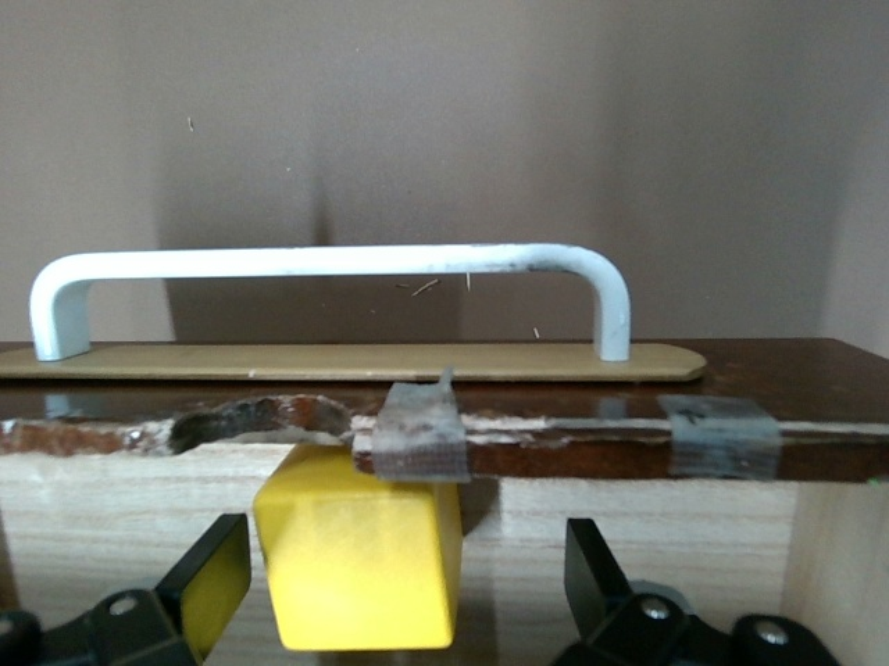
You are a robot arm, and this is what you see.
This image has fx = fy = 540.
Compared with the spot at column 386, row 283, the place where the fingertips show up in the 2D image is lower.
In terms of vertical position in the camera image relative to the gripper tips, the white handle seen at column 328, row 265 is further up.
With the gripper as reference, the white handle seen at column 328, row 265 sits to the left.
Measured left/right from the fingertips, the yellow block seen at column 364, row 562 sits 1.1cm left.
